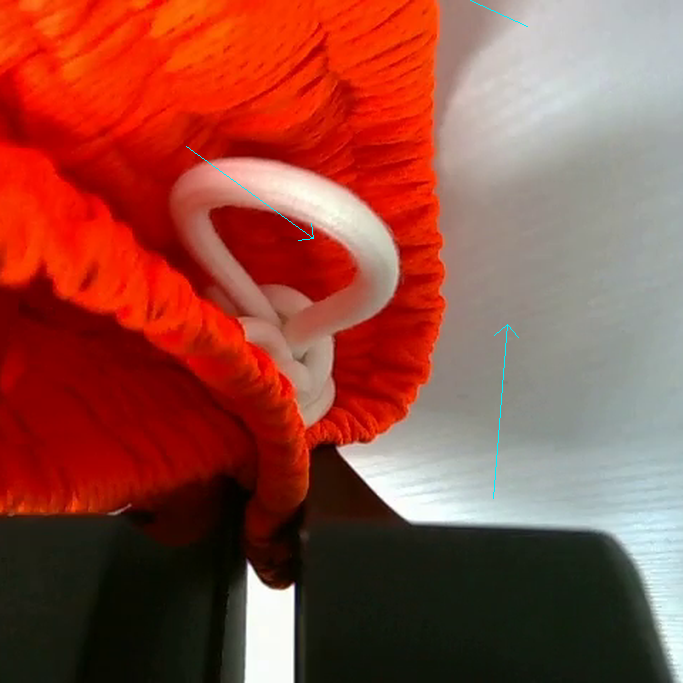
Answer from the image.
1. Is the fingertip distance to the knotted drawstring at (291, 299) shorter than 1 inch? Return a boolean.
False
